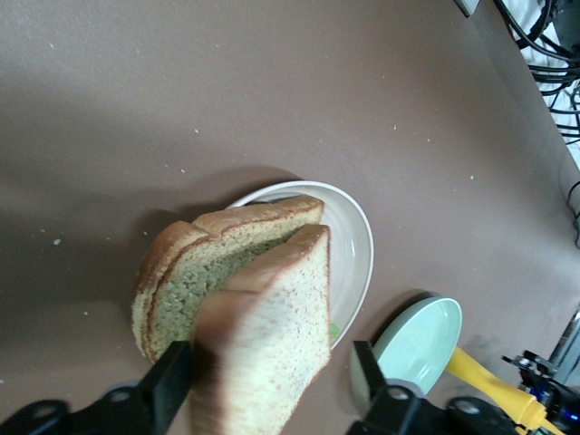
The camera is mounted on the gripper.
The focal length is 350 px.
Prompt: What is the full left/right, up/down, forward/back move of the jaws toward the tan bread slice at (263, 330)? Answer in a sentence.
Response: Expressed in the hand's own frame, the displacement to the tan bread slice at (263, 330) is 0.3 cm to the left, 1.5 cm up and 0.8 cm back.

